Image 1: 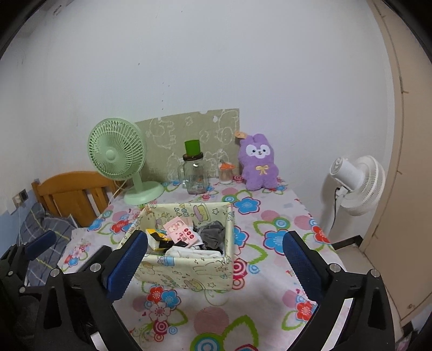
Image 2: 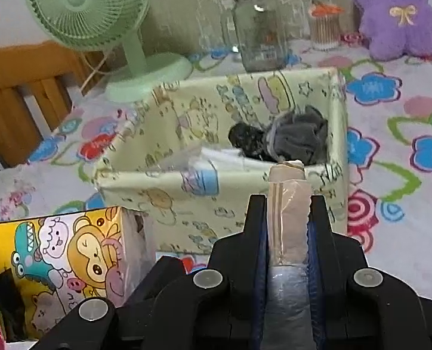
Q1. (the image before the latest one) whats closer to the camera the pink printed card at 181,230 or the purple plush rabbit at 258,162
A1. The pink printed card.

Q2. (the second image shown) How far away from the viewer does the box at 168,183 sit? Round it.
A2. 10 in.

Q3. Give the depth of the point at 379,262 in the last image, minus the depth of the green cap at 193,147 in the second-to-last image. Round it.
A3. -11 in.

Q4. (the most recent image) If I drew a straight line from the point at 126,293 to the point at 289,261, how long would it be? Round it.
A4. 2 in.

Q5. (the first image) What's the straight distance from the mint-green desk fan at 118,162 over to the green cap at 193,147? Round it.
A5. 10 in.

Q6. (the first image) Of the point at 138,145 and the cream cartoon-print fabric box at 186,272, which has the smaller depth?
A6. The cream cartoon-print fabric box at 186,272.

